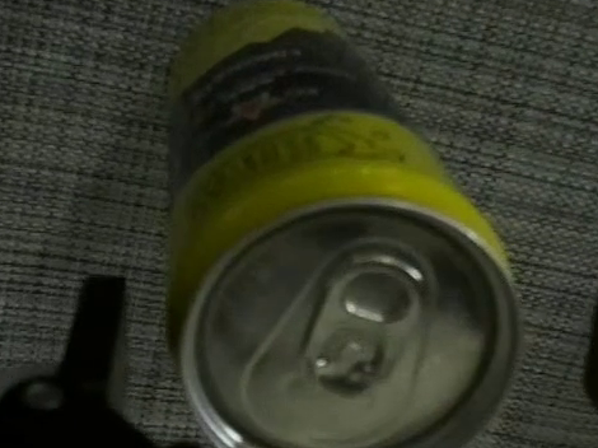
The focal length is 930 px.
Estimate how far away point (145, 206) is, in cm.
29.0
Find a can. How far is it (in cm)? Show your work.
Position in the image: (297, 140)
Edge pixels: (168, 243), (501, 243)
Size in pixels = 501 − 168 = 333 px
Actual size ≈ 5.4 cm
Depth = focal length × actual size ÷ size in pixels = 930 × 5.4 ÷ 333 = 15.1 cm
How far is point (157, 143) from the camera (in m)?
0.282
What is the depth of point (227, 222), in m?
0.147
